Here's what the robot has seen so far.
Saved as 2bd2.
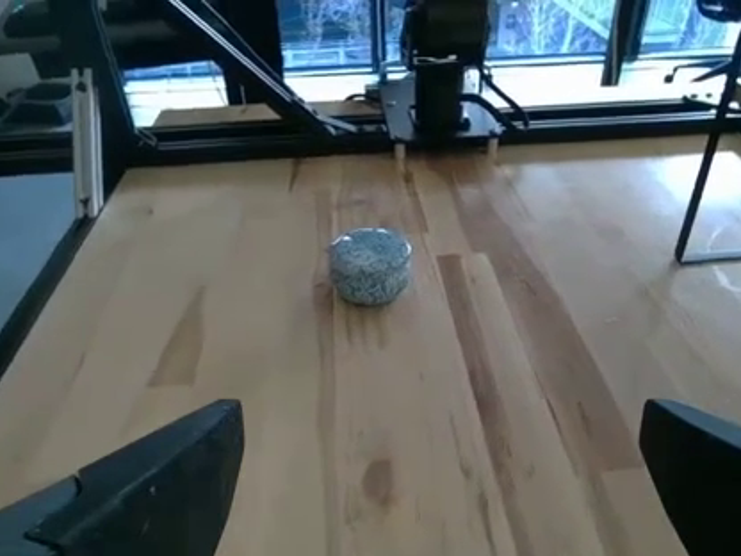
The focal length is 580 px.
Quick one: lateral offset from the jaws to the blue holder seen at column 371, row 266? Left 3.2 cm.
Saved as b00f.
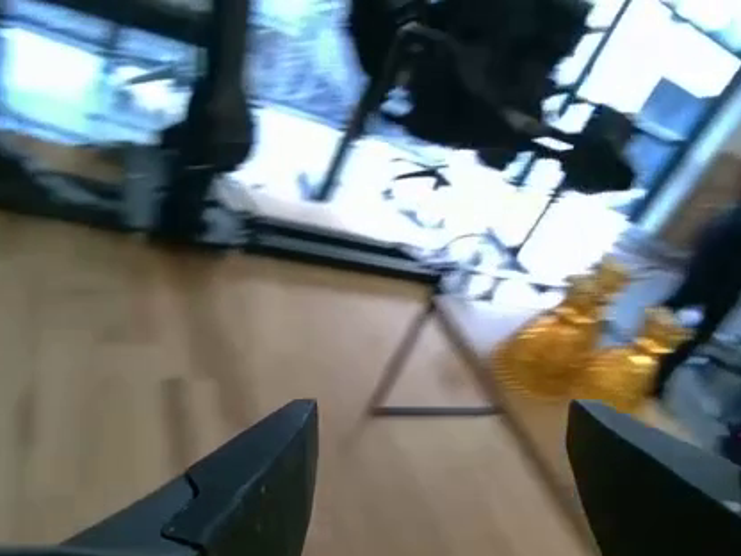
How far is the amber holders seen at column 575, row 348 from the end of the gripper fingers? Approximately 37.1 cm.
